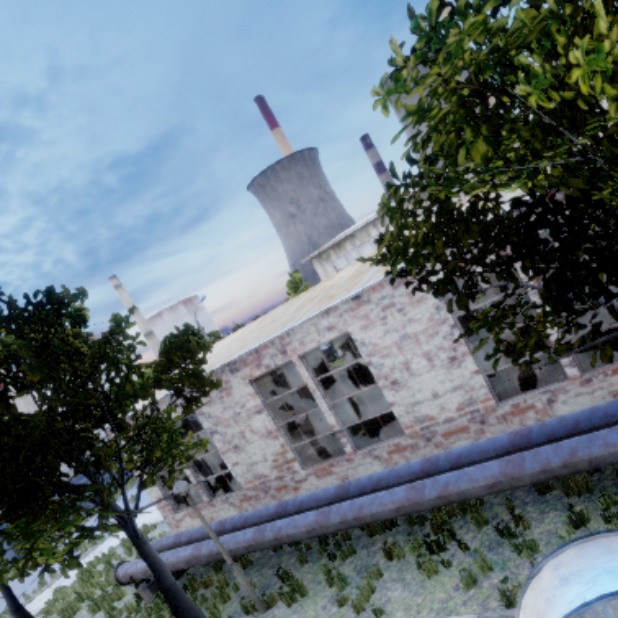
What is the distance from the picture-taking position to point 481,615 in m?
6.96

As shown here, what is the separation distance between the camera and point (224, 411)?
15.9 meters

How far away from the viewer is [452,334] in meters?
11.8

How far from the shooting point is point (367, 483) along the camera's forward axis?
11.3m

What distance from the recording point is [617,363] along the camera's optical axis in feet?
33.9

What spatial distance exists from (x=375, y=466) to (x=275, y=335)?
4.48 metres

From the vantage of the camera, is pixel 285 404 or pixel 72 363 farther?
pixel 285 404

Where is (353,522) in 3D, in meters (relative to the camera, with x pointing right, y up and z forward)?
(0.96, -4.51, 10.36)

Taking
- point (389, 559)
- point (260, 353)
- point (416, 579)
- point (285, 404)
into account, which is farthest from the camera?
point (285, 404)

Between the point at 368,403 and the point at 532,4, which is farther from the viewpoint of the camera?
the point at 368,403

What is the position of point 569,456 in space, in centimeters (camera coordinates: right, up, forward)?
(426, -244, 788)

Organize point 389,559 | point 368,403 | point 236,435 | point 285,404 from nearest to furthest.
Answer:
1. point 389,559
2. point 236,435
3. point 368,403
4. point 285,404

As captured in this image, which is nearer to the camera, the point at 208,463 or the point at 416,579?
the point at 416,579

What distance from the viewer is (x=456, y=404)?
12190 mm

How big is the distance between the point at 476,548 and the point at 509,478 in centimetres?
133

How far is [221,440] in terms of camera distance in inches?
642

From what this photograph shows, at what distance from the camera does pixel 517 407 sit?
11.5m

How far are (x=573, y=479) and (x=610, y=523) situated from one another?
4.08 feet

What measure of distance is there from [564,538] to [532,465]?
131 centimetres

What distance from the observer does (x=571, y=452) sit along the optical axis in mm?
7897

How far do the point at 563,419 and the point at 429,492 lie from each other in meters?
2.82

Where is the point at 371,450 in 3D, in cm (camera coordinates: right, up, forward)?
(175, -393, 1373)

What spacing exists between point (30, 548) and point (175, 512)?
10.3 meters
